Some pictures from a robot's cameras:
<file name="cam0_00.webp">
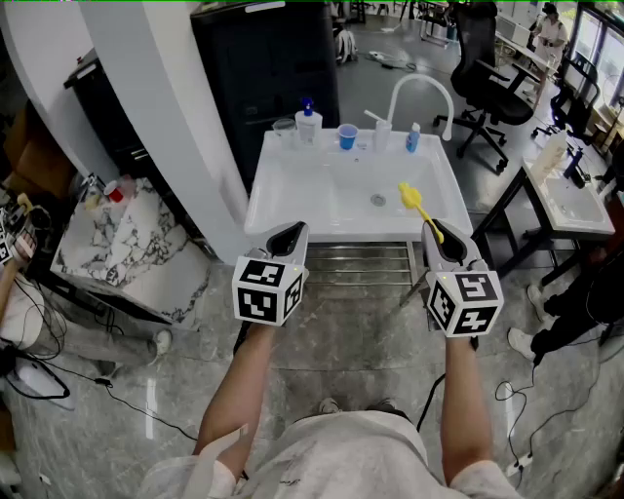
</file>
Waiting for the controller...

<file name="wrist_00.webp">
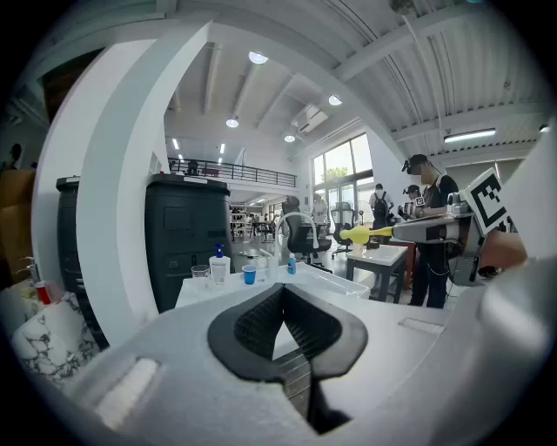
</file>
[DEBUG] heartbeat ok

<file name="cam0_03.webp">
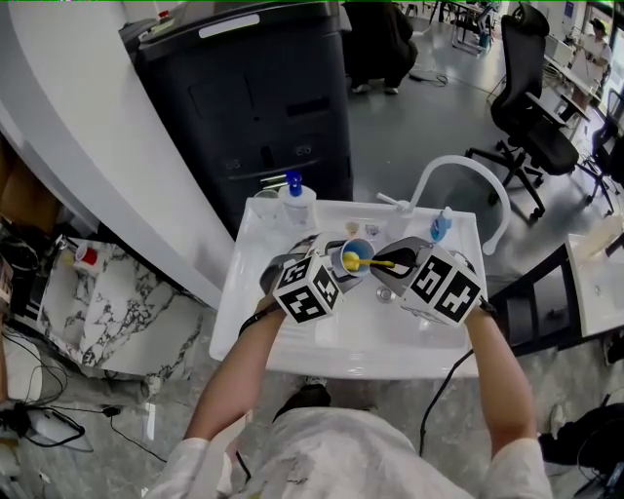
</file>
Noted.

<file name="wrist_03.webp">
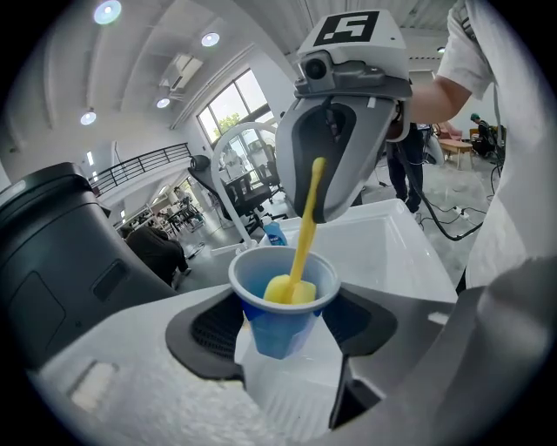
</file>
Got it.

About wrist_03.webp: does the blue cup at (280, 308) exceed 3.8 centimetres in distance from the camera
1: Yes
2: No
1: Yes
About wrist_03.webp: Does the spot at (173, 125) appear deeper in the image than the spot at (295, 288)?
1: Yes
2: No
1: Yes
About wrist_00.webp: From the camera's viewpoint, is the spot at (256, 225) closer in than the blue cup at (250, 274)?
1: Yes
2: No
2: No
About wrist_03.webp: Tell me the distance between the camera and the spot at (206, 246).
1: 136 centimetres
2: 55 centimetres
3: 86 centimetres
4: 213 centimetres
4: 213 centimetres
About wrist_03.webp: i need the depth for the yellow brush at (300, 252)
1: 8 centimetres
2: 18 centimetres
1: 8 centimetres
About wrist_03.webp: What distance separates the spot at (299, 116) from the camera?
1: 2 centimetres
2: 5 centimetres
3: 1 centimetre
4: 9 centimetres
4: 9 centimetres
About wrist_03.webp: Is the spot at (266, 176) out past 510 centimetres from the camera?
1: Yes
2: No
2: No
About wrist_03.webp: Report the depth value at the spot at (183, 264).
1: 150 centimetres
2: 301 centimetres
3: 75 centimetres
1: 150 centimetres
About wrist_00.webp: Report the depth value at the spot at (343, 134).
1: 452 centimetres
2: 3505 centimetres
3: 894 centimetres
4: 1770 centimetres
1: 452 centimetres
